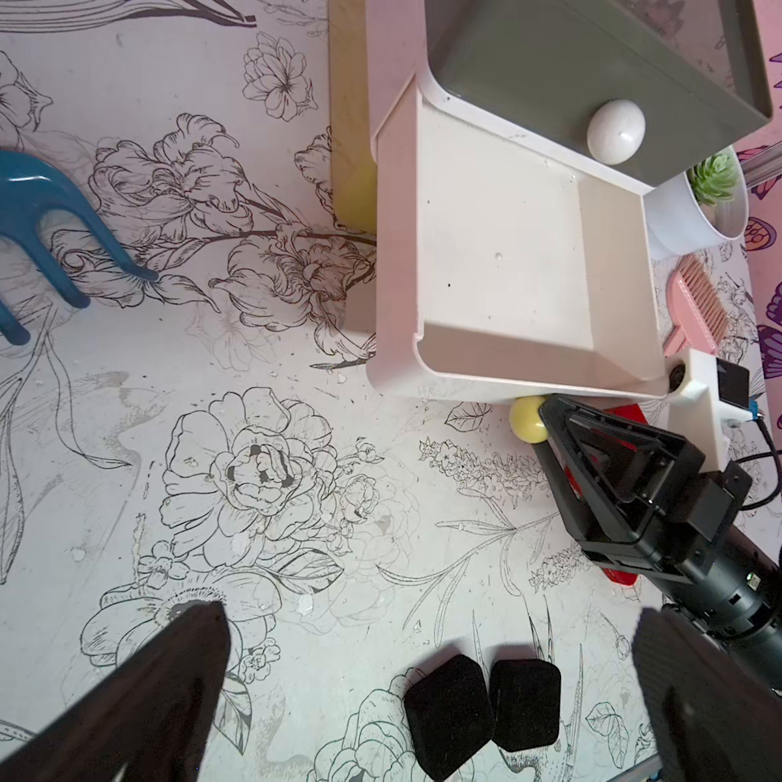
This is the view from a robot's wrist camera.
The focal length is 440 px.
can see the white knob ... yep
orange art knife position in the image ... no orange art knife visible
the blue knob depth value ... not in this picture
